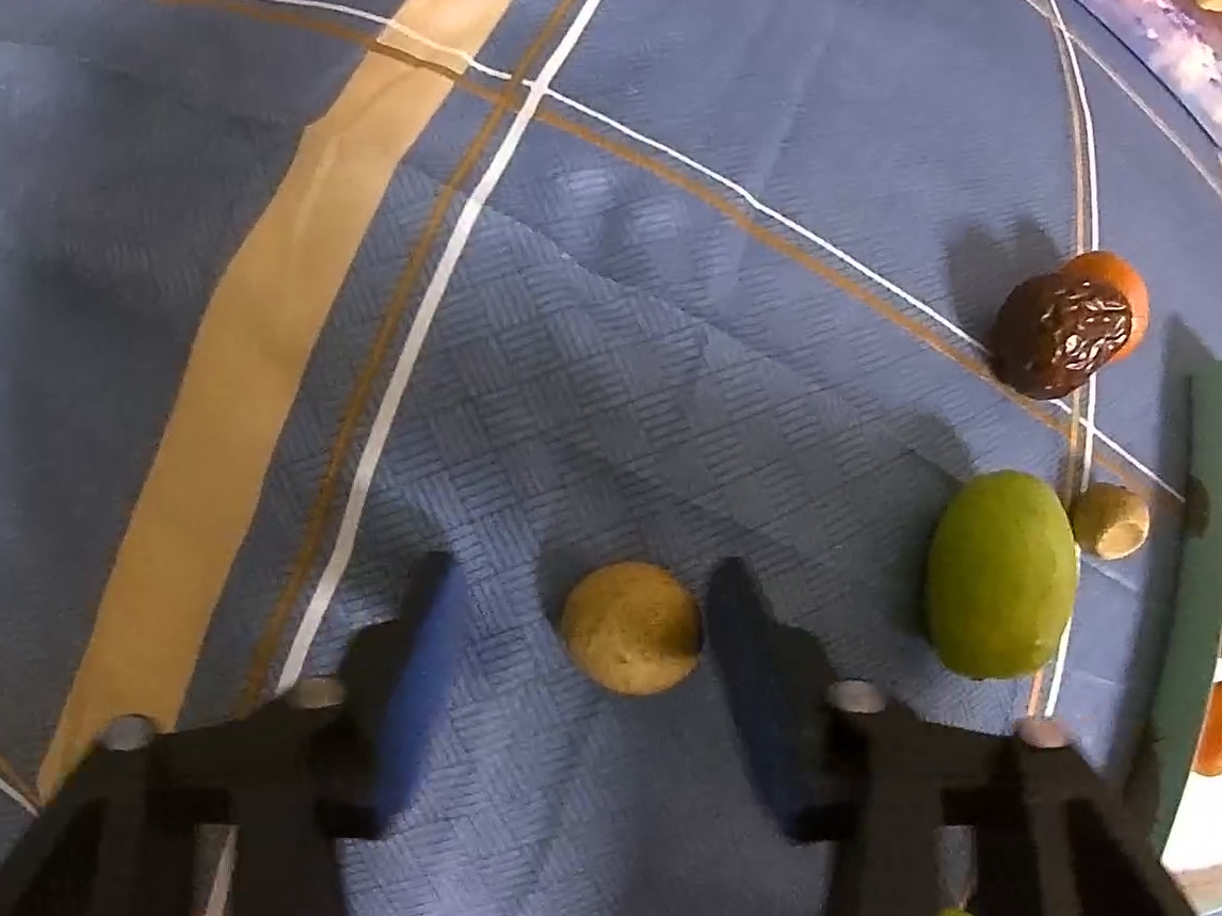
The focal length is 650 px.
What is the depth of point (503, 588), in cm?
12.4
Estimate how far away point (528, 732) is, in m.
0.117
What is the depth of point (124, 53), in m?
0.133
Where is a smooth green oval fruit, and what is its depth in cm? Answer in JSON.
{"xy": [1003, 562], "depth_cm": 11.5}
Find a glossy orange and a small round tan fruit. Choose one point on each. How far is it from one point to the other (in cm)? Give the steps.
Glossy orange: pixel (1110, 269), depth ≈ 14.9 cm
Small round tan fruit: pixel (630, 621), depth ≈ 10.8 cm
Gap in the image plane ≈ 17.3 cm
Depth gap = 14.9 − 10.8 = 4.1 cm
Straight-line distance = √(gap in the image plane² + depth gap²) = √(17.3² + 4.1²) = 17.8 cm
